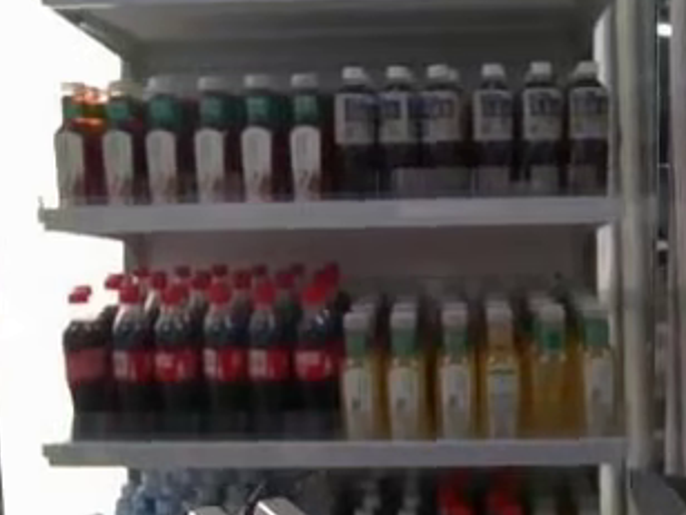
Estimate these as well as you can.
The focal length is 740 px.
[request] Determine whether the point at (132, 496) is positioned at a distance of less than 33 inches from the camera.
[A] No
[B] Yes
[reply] A
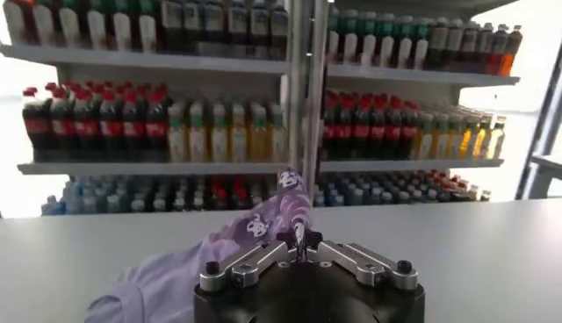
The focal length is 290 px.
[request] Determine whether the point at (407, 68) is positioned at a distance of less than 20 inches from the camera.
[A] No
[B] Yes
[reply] A
